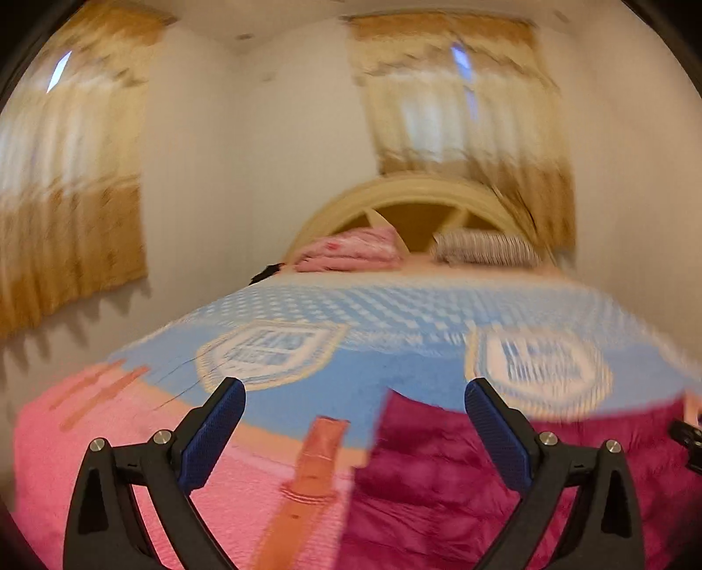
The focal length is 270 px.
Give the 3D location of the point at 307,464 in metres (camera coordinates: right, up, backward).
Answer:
(-0.051, -0.182, -0.261)

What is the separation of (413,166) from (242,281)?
5.297ft

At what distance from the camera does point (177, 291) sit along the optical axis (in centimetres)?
152.0

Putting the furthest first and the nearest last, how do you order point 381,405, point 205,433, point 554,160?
1. point 554,160
2. point 381,405
3. point 205,433

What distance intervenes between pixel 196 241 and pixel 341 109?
1396 mm

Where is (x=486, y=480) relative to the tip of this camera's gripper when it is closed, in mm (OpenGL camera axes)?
(123, -130, -56)

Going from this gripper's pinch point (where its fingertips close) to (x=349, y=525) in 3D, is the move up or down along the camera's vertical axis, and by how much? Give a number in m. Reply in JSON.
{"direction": "down", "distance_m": 0.161}

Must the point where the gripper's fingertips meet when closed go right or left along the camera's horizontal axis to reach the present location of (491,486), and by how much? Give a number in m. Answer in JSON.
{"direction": "right", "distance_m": 0.126}

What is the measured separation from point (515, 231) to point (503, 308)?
104.4cm

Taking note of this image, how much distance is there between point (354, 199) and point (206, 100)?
1.483 meters

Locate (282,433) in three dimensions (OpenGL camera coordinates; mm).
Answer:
(-91, -169, -310)

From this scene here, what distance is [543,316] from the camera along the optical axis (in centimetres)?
61.8

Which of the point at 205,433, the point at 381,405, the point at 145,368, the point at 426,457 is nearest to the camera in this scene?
the point at 205,433

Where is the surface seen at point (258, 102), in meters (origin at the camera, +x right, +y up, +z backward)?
(-0.777, 1.642, -1.682)

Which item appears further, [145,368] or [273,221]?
[273,221]

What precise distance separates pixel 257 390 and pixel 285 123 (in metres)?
2.016

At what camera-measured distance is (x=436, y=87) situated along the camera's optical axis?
4.310 feet

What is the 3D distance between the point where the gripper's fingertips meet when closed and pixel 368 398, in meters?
0.269

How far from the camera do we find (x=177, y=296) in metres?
1.521

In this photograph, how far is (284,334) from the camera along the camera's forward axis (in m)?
0.624

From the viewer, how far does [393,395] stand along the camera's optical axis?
0.363 meters

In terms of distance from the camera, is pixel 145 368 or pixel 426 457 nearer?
pixel 426 457

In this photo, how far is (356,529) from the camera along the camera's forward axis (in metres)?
0.171

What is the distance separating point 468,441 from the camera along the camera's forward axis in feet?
0.782

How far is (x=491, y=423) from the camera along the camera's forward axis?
3.04 inches

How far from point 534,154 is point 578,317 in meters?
1.285

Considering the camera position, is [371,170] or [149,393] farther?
[371,170]
